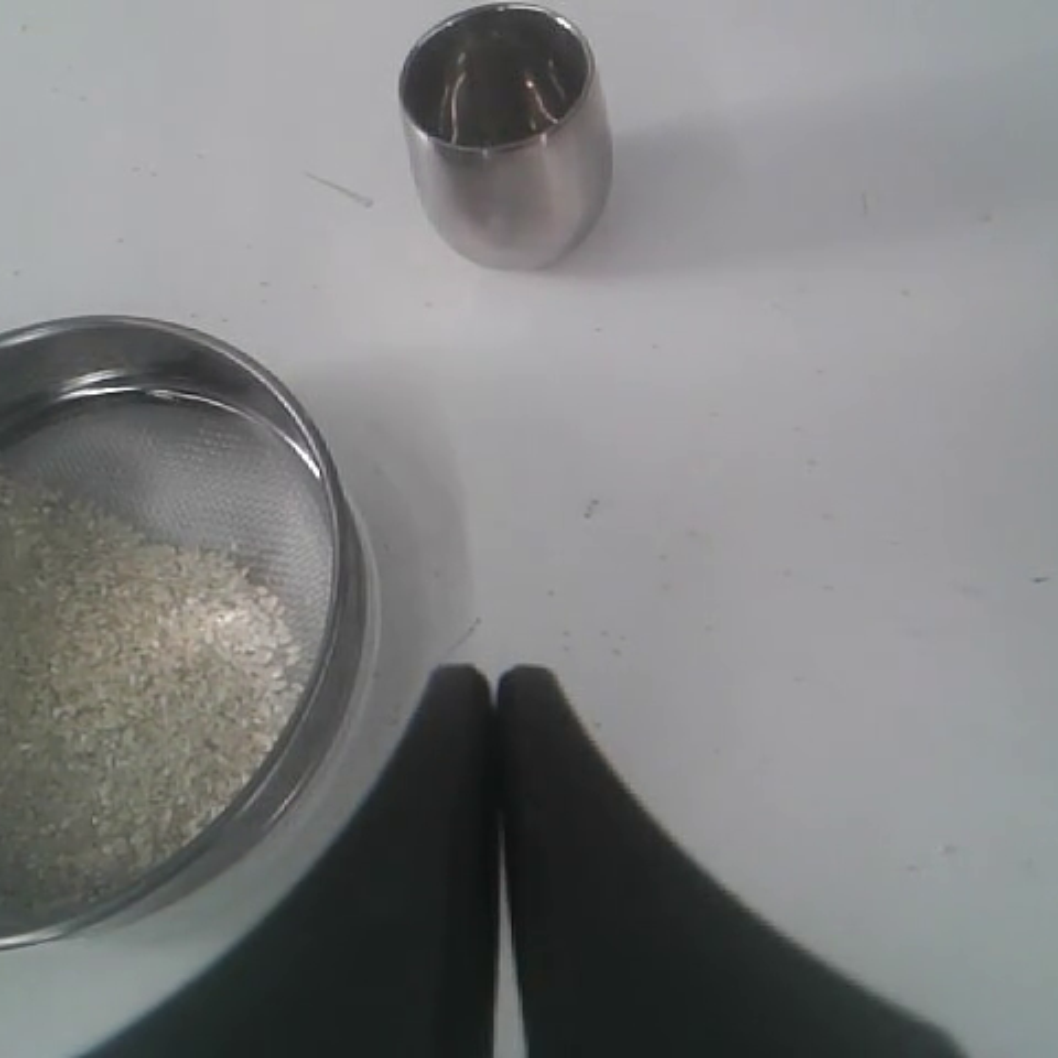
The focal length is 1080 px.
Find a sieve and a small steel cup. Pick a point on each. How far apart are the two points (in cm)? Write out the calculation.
Sieve: pixel (150, 424), depth ≈ 42.1 cm
Small steel cup: pixel (499, 87), depth ≈ 40.5 cm
Difference in the image plane ≈ 18.3 cm
Depth difference = 42.1 − 40.5 = 1.6 cm
Straight-line distance = √(difference in the image plane² + depth difference²) = √(18.3² + 1.6²) = 18.4 cm
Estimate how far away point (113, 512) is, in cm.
40.6
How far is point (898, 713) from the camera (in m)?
0.332
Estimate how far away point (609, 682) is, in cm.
35.0
